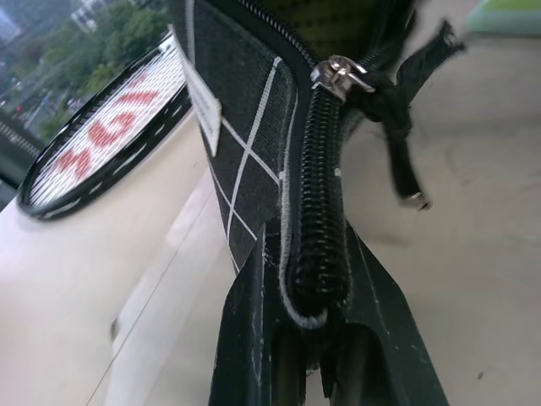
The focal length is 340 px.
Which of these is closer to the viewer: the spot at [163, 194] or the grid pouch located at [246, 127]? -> grid pouch located at [246, 127]
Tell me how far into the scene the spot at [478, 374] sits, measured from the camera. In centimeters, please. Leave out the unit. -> 10.2
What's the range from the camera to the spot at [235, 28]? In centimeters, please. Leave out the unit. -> 9.4
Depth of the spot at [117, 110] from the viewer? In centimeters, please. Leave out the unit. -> 40.4
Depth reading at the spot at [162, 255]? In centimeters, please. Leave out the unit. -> 22.3
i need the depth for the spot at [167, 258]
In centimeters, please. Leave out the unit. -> 21.7
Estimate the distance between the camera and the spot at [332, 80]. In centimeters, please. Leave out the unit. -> 7.5
